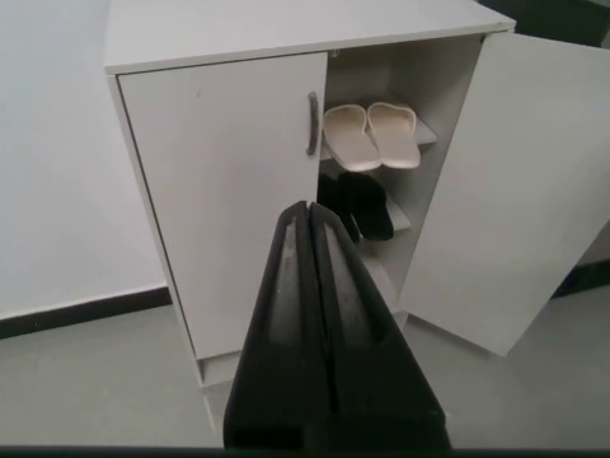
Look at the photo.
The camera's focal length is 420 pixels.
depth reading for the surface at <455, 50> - 25.1 inches
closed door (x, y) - <225, 191>
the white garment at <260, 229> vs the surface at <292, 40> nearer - not in view
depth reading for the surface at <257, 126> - 20.4 inches
